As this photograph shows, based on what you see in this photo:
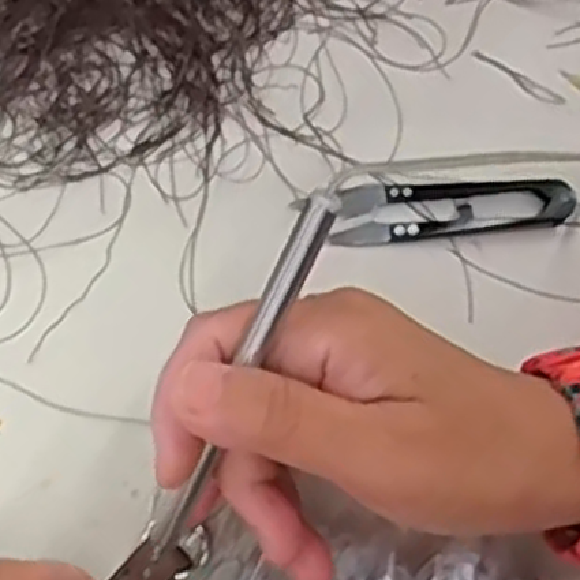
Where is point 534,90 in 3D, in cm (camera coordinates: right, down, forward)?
(9.8, -8.0, 40.4)

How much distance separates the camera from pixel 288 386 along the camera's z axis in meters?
0.26

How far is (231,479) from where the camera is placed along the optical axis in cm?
28.2

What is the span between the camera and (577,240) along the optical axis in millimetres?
378

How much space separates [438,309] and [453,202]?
43mm

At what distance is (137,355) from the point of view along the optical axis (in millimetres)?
348

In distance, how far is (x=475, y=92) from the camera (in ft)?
1.32

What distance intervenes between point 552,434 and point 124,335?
0.15 m

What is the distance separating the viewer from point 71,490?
32.4 centimetres

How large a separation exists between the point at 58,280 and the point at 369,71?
0.502 feet

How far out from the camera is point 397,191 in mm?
378

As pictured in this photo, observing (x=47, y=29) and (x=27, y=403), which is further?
(x=47, y=29)

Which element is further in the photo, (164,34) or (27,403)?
(164,34)

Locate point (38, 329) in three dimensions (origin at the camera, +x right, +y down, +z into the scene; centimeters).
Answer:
(-9.2, 1.5, 34.9)

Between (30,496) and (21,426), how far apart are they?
0.03 metres

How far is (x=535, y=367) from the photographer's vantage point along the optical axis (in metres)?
0.31

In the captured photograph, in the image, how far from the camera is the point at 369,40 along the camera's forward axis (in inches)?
16.06

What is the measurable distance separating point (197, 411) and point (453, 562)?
0.10 meters

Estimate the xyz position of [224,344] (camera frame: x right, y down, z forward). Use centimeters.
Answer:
(-1.9, 1.5, 27.0)

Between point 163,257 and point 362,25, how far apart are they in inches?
5.25

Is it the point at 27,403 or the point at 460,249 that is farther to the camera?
the point at 460,249
